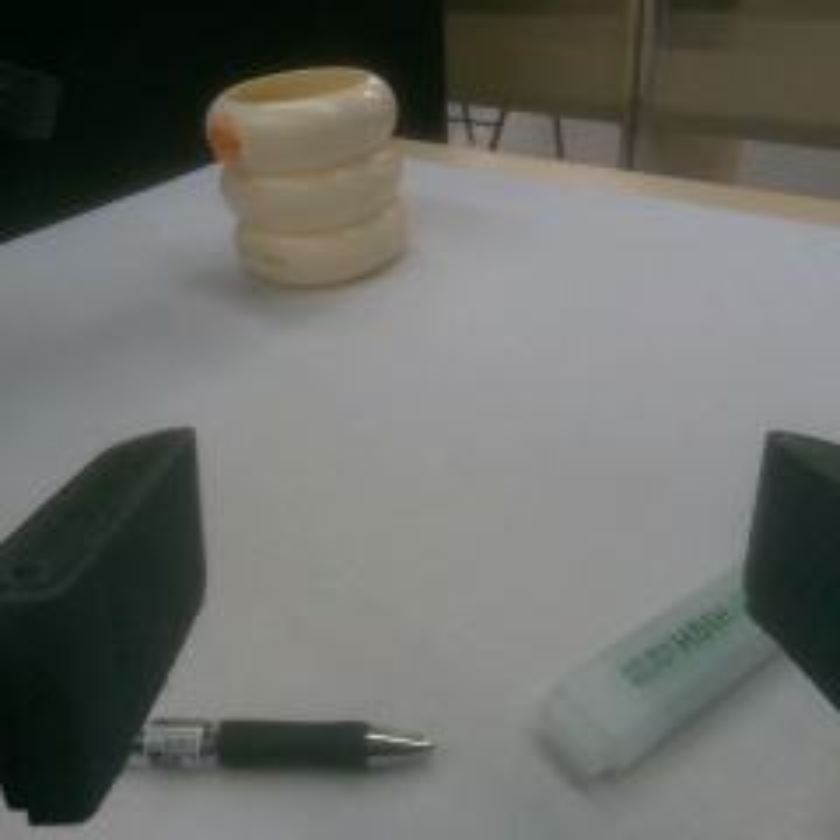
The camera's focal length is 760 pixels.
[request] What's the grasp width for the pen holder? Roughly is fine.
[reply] 9 cm
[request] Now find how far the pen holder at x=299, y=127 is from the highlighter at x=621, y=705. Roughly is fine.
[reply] 31 cm
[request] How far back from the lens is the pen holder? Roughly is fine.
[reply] 38 cm
